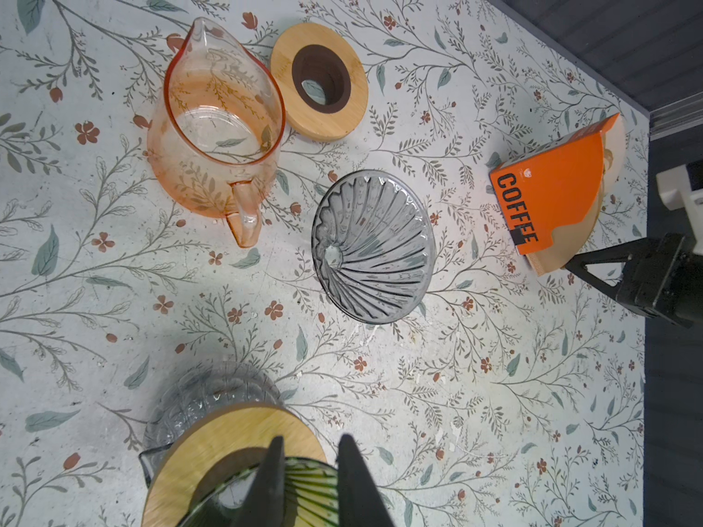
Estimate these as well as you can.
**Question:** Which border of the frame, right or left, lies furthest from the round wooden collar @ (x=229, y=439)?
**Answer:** right

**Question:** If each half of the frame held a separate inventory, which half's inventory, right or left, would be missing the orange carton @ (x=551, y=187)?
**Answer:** left

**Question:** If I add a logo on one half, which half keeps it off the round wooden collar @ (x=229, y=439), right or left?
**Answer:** right

